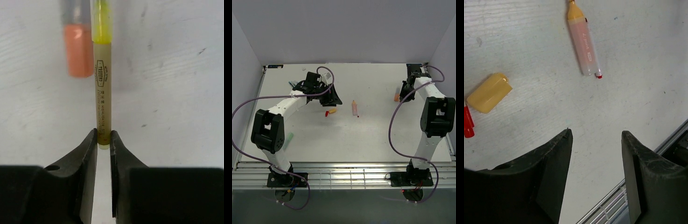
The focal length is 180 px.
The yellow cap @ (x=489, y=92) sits 5 inches from the gripper's fingertips.
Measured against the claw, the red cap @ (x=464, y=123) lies left.
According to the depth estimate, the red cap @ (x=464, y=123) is 7 inches from the camera.
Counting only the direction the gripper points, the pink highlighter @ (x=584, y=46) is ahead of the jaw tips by 6 inches.
